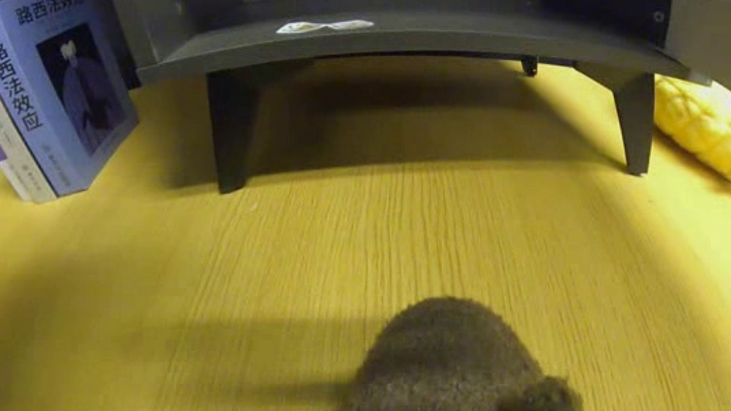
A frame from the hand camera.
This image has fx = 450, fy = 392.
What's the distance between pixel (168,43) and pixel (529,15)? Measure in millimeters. 261 mm.
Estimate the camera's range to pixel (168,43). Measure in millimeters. 261 mm.
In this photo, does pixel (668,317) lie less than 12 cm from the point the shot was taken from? No.
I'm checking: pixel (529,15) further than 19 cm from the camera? Yes.
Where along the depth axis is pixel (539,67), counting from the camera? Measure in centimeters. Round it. 57 cm.
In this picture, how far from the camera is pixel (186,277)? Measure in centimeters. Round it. 27 cm.
